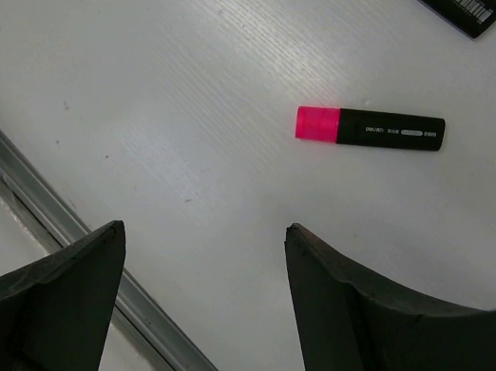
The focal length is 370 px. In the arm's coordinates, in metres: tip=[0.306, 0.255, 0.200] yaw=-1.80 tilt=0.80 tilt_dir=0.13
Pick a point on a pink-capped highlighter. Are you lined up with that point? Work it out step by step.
Pink-capped highlighter: pixel (335, 125)
Going straight down, the gripper lands at: (287, 177)
Gap right in the picture ≈ 0.039 m
Gap up in the picture ≈ 0.044 m
Picture right, in the arm's axes = (cos(yaw), sin(yaw)) = (cos(-1.80), sin(-1.80)) = (-0.227, -0.974)
Picture up, in the arm's axes = (-sin(yaw), cos(yaw)) = (0.974, -0.227)
Move = gap right × picture right + gap up × picture up = 0.039 × (-0.227, -0.974) + 0.044 × (0.974, -0.227) = (0.034, -0.048) m
Goal = tip + move = (0.306, 0.255) + (0.034, -0.048) = (0.340, 0.207) m
Distance to move = √(0.034² + (-0.048)²) = 0.059 m
Lined up (within 0.02 m)? 0.059 ≥ 0.02, so no
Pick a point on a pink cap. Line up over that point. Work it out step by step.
Pink cap: pixel (316, 122)
Going straight down, the gripper lands at: (287, 177)
Gap right in the picture ≈ 0.025 m
Gap up in the picture ≈ 0.046 m
Picture right, in the arm's axes = (cos(yaw), sin(yaw)) = (cos(-1.80), sin(-1.80)) = (-0.227, -0.974)
Picture up, in the arm's axes = (-sin(yaw), cos(yaw)) = (0.974, -0.227)
Move = gap right × picture right + gap up × picture up = 0.025 × (-0.227, -0.974) + 0.046 × (0.974, -0.227) = (0.039, -0.035) m
Goal = tip + move = (0.306, 0.255) + (0.039, -0.035) = (0.345, 0.220) m
Distance to move = √(0.039² + (-0.035)²) = 0.052 m
Lined up before the move (within 0.02 m)? 0.052 ≥ 0.02, so no
